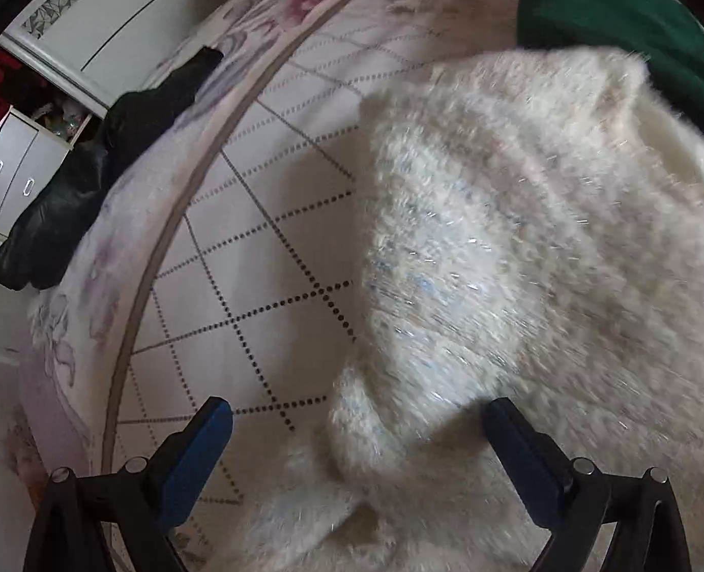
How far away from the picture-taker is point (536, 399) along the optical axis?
9.7 cm

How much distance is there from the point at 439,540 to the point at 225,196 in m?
0.252

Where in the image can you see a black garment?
(98, 167)

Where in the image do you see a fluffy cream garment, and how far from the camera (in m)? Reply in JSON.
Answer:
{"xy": [531, 248], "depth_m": 0.108}

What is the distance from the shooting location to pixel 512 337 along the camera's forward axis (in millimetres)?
105

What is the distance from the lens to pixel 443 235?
0.370 ft

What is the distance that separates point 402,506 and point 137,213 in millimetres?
359

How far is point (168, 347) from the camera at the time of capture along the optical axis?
193mm

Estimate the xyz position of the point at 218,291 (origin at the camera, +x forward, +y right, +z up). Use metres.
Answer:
(0.190, -0.086, -0.003)

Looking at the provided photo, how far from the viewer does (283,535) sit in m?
0.107

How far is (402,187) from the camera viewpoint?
0.119 meters

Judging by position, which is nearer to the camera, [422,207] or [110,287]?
[422,207]

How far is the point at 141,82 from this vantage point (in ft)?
1.664

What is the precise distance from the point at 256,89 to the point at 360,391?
308mm

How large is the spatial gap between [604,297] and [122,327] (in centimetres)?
33.8

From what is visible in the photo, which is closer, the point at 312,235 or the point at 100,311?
the point at 312,235

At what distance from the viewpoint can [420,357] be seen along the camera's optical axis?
0.105m

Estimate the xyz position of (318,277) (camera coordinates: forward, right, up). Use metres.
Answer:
(0.167, -0.018, 0.004)

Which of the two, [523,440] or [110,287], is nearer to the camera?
[523,440]
